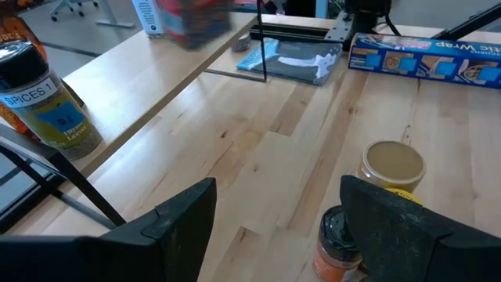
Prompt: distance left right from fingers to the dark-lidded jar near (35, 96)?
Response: I'd say 18.5 cm to the left.

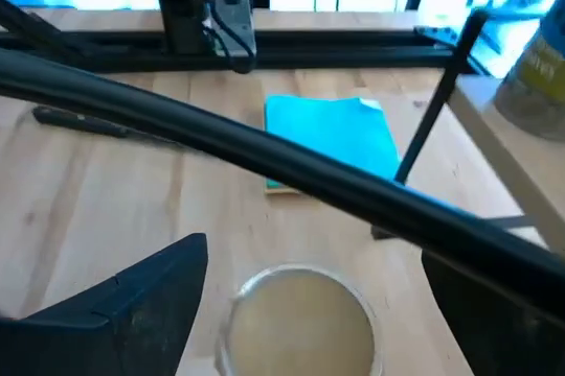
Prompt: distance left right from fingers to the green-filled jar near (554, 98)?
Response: I'd say 9.5 cm to the right.

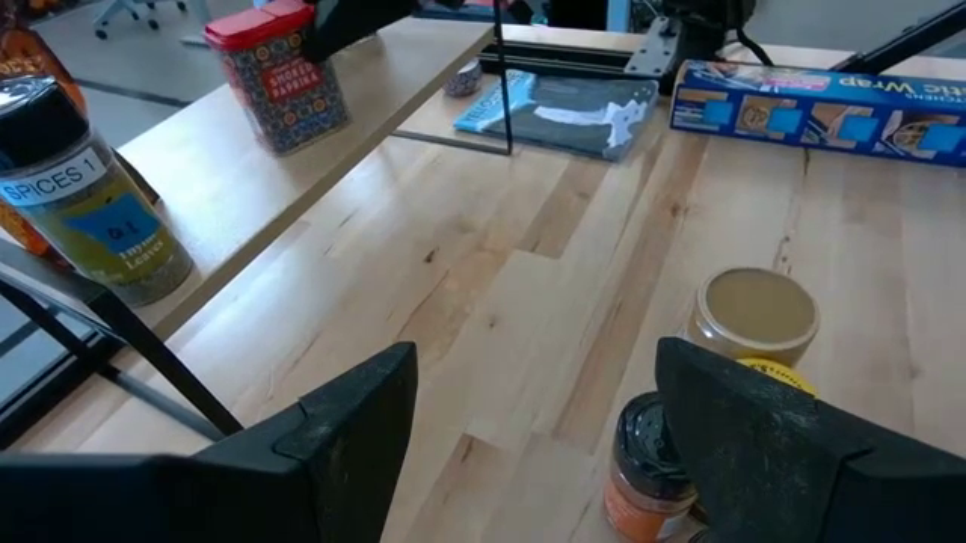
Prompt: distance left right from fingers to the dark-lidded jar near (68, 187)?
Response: I'd say 18.5 cm to the left.

